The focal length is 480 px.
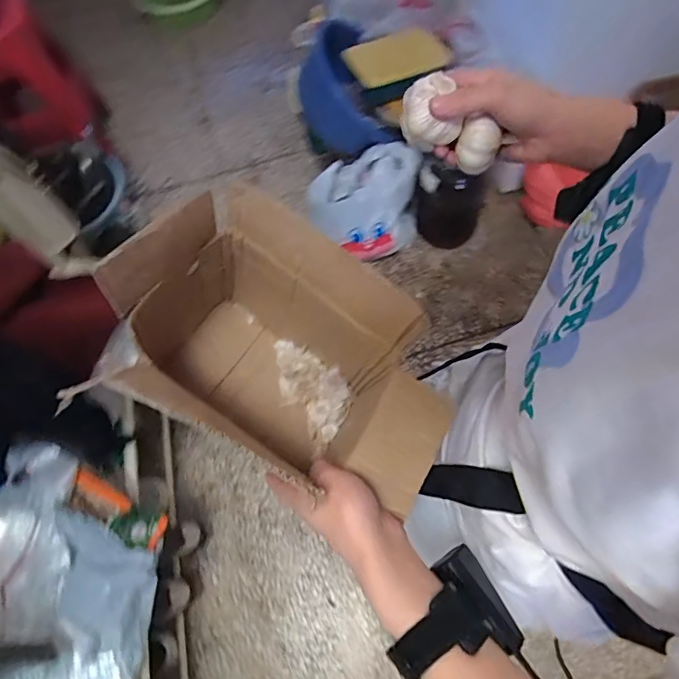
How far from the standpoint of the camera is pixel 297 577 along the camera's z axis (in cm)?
123.6

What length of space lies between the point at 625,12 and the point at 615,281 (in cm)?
136.8

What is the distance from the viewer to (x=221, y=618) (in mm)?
1197

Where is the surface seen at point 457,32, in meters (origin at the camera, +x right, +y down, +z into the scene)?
(0.374, -0.975, 1.535)

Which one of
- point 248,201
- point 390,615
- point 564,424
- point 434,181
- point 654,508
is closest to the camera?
point 654,508

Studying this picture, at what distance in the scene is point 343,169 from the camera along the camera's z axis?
59.39 inches

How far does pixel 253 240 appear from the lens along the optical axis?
0.44m

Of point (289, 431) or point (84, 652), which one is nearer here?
point (289, 431)

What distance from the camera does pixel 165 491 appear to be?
1252mm

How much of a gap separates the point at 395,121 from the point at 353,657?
1502 mm

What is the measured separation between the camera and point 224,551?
4.139ft

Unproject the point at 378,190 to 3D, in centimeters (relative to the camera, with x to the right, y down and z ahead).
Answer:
(12.0, -46.4, 150.2)

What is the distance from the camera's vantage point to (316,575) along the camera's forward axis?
1.24 meters

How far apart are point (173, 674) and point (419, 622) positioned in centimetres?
110.2

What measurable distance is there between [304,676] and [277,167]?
68.37 inches

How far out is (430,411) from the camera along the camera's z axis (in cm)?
41.1

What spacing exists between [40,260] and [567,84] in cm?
139.5

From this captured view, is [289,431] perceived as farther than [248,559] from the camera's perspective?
No

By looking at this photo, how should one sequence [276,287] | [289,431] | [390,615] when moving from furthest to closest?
[289,431], [276,287], [390,615]

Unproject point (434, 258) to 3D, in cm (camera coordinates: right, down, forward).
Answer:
(32.6, -27.9, 165.5)

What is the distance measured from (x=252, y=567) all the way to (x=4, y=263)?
92.1 centimetres

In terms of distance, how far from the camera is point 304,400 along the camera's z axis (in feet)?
1.75

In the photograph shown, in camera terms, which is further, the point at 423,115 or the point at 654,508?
the point at 423,115
